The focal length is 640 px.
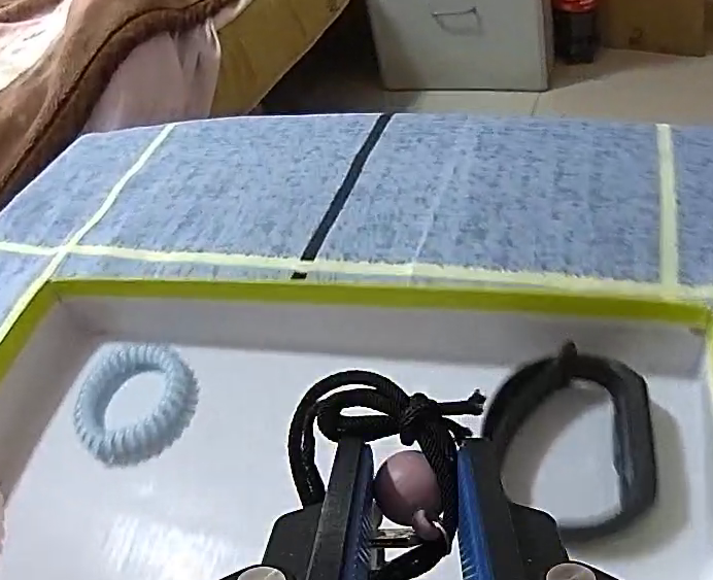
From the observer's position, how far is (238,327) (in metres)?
0.247

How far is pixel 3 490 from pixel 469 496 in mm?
218

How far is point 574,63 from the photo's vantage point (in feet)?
4.449

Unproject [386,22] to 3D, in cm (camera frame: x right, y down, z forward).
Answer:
(5.9, -58.4, 129.8)

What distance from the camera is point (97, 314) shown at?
0.271 metres

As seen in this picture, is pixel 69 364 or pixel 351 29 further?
pixel 351 29

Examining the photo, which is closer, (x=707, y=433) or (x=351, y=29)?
(x=707, y=433)

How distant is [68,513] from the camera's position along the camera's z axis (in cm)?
21.3

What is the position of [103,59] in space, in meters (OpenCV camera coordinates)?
(-0.317, -0.284, 0.707)

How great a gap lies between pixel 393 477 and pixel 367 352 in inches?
4.66

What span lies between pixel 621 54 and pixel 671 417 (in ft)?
4.663

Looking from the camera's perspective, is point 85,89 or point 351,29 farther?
point 351,29

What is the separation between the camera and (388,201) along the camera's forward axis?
0.300 metres

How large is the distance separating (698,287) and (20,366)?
0.287 m

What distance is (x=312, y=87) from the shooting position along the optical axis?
57.97 inches

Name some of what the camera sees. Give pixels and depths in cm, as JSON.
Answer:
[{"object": "mauve bead", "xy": [403, 480], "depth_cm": 11.4}]

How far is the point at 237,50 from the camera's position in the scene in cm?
96.8

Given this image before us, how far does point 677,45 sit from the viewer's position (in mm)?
1311
